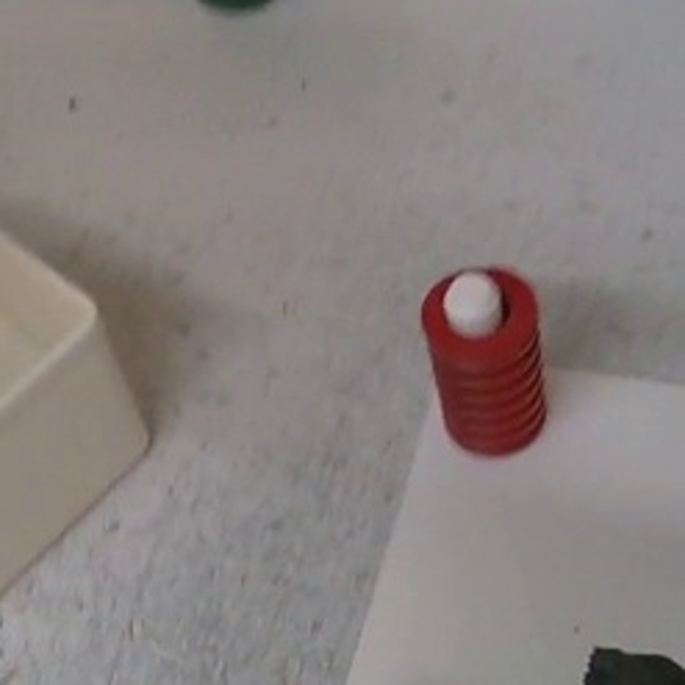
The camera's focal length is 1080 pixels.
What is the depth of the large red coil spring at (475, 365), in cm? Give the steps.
Physical span ≈ 2.7 cm
Edge pixels: (435, 373), (538, 353)
Span in the image = √((538 - 435)² + (373 - 353)²) = 105 px
Depth = focal length · physical span / span in the image = 1080 · 2.7 / 105 = 27.8 cm
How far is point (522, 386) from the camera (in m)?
0.281
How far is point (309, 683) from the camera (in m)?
0.301
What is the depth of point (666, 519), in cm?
29.4
